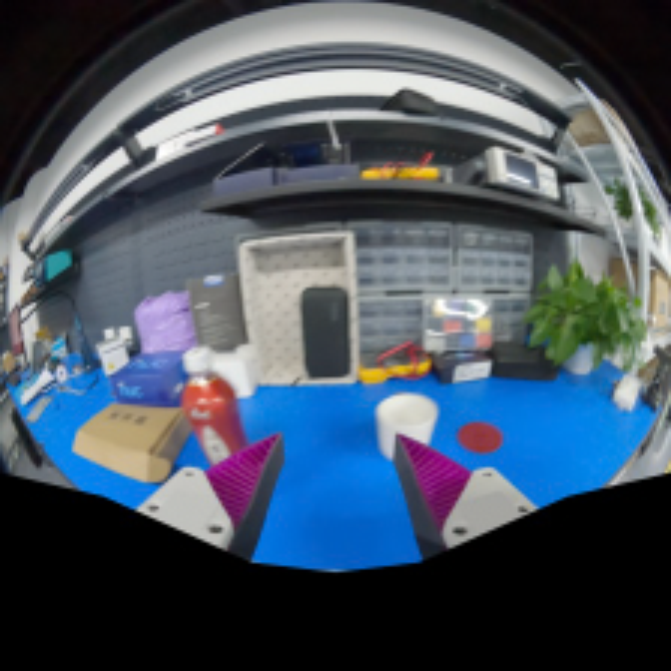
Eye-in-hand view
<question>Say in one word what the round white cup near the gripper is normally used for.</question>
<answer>Drinking</answer>
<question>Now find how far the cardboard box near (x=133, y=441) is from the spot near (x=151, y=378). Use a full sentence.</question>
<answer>Going straight from the spot near (x=151, y=378) to the cardboard box near (x=133, y=441) covers 19.1 cm.</answer>
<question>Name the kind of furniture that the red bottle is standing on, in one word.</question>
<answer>Table</answer>
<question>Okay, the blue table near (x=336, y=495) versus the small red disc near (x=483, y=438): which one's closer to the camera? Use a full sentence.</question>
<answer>In the depth comparison of the blue table near (x=336, y=495) and the small red disc near (x=483, y=438), the closer one is the blue table.</answer>
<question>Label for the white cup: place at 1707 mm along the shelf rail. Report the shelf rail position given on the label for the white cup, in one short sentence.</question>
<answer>The label gives a position of 1707 mm.</answer>
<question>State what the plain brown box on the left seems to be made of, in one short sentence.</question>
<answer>It seems to be made of cardboard.</answer>
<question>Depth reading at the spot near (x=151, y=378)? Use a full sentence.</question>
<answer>The distance between the lens and the spot near (x=151, y=378) is 46.8 cm.</answer>
